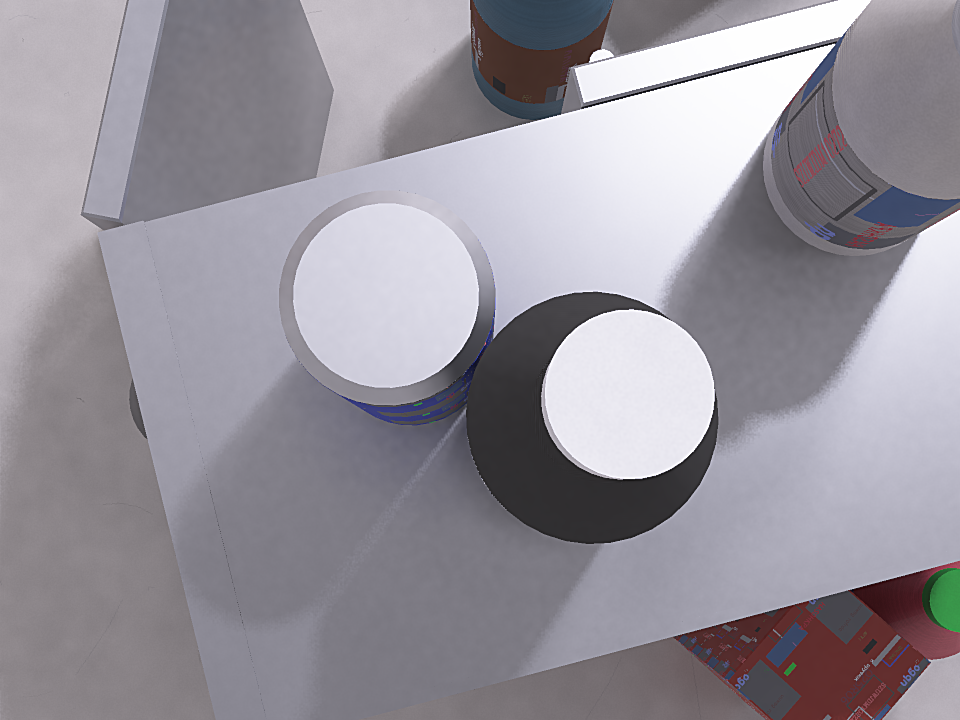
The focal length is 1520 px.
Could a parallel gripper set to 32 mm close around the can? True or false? False.
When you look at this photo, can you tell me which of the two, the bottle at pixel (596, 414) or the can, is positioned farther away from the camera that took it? That's the can.
